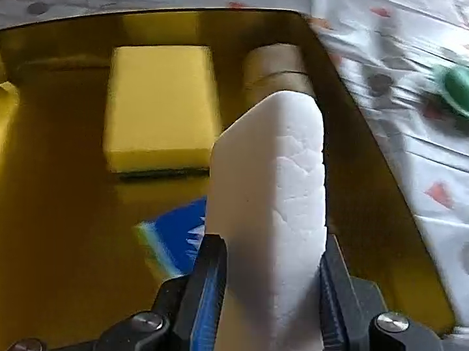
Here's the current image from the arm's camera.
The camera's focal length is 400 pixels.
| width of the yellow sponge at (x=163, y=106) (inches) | 2.9 |
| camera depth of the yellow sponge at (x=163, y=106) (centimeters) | 25.7 |
